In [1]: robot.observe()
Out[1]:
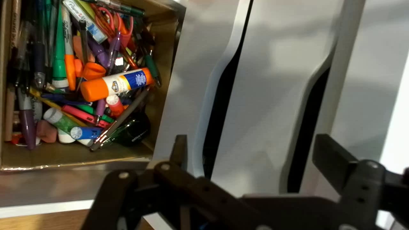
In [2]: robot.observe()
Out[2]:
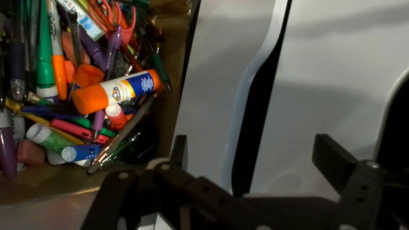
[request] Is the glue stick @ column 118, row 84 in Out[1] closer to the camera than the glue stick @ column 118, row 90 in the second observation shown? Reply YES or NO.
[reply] NO
